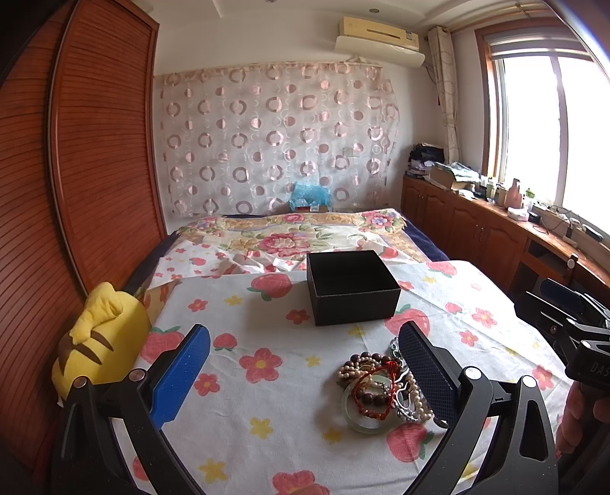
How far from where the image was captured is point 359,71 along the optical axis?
1614 mm

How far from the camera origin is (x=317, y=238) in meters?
1.283

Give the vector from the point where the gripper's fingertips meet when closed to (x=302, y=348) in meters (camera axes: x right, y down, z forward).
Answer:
(-0.003, 0.086, 0.168)

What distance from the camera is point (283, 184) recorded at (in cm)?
210.0

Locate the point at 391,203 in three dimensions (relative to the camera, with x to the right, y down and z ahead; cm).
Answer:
(90.2, -57.5, 228.1)

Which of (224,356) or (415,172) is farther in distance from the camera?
(415,172)

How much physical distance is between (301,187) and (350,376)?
2.055 m

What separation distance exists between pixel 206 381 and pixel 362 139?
2.219 m

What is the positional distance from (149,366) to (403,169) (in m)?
2.477

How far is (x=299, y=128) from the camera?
186.9 centimetres

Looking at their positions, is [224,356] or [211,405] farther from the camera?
[224,356]

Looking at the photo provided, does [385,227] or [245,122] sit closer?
[385,227]

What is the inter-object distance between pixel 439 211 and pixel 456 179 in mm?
338

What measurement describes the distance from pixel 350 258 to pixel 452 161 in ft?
6.737

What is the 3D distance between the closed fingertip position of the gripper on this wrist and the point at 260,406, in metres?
0.166

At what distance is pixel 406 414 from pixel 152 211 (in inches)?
53.66

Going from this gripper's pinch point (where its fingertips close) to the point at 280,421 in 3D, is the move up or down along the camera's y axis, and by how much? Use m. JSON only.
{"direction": "down", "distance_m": 0.138}

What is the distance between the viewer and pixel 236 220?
1.456 meters

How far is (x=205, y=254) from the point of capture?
41.11 inches

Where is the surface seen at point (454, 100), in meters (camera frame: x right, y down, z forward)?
(1.400, -1.484, 1.470)

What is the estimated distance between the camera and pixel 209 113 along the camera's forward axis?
1669 millimetres

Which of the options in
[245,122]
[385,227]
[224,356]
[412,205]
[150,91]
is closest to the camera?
[224,356]

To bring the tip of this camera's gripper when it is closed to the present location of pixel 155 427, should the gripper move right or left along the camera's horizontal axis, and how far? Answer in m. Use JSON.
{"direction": "left", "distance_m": 0.040}

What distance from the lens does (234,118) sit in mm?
1734

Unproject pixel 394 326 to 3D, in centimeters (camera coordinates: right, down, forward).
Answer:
(13.6, 10.3, 32.8)

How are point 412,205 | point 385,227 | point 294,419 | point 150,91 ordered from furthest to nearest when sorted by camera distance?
point 412,205, point 385,227, point 150,91, point 294,419

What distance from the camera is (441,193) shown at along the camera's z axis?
1633 millimetres
